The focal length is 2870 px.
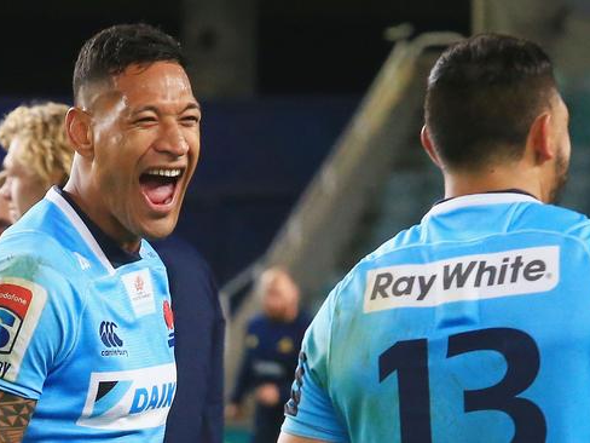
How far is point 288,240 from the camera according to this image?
79.3 feet

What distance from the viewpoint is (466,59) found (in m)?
4.88

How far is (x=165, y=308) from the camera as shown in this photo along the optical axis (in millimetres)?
6188

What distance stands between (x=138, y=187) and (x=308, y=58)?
106 feet

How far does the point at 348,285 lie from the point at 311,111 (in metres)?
23.2

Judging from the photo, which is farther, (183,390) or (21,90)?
(21,90)

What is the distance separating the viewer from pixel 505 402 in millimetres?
4652

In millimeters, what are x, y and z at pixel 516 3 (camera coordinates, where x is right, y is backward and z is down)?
(1836, -23778, -1806)

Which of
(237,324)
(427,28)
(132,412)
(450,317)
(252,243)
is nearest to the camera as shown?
(450,317)

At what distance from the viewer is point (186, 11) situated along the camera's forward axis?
32408mm

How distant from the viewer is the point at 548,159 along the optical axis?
484 cm

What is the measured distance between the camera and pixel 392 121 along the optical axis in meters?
25.5

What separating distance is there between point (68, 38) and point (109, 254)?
31076 mm

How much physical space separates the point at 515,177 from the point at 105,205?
1337 millimetres

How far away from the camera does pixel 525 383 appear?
4644 mm

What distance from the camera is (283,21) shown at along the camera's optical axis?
37625 mm

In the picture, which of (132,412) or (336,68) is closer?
(132,412)

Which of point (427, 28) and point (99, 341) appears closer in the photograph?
point (99, 341)

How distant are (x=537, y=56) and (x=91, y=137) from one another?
1375 millimetres

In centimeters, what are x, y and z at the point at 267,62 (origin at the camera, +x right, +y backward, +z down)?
(-36, -3791, -210)

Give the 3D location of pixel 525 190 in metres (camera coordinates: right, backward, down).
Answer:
(0.39, -4.87, -0.05)

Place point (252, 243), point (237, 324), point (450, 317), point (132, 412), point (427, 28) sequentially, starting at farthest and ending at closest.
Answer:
point (427, 28) → point (252, 243) → point (237, 324) → point (132, 412) → point (450, 317)

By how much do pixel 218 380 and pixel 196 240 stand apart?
802 inches
